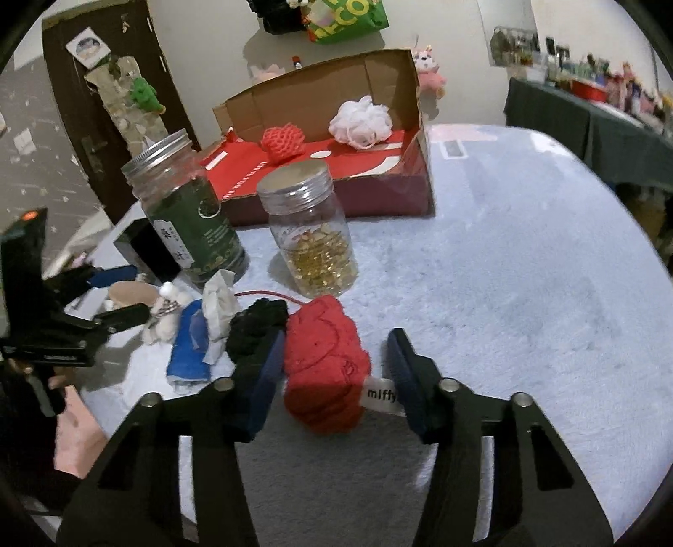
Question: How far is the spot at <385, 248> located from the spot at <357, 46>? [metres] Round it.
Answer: I get 1.22 m.

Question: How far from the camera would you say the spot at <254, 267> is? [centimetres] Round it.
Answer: Around 21 cm.

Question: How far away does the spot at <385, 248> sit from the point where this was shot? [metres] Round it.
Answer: Close to 0.18 m.

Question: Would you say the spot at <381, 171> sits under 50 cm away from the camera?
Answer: yes

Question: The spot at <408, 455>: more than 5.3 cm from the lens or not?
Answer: yes

